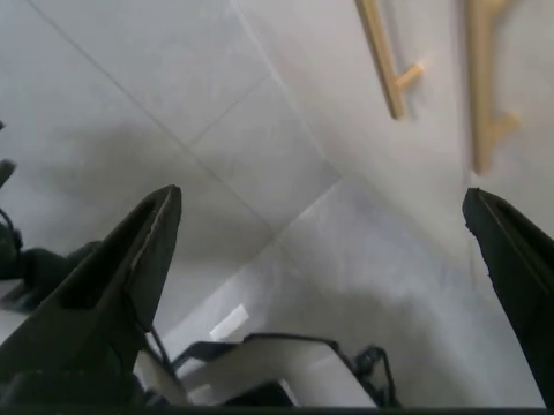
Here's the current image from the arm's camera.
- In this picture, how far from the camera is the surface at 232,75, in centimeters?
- 64.4 centimeters.
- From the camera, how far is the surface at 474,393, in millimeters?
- Around 632 millimeters.
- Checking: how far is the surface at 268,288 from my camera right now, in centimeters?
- Looks like 92.5 centimeters.
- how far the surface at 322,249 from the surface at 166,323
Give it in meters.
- ~0.445 meters
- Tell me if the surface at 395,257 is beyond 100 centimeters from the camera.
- No.
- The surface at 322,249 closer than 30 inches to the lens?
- No.
